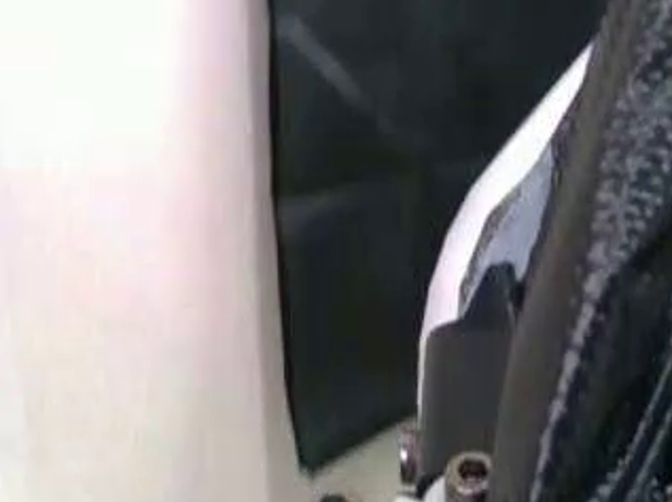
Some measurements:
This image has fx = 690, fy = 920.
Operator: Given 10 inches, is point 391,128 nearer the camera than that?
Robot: no
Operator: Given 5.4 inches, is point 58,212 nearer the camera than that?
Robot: no
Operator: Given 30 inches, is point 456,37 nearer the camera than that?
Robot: yes
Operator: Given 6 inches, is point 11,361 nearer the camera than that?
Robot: no
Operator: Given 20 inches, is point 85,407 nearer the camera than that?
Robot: yes
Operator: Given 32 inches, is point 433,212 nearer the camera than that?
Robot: yes
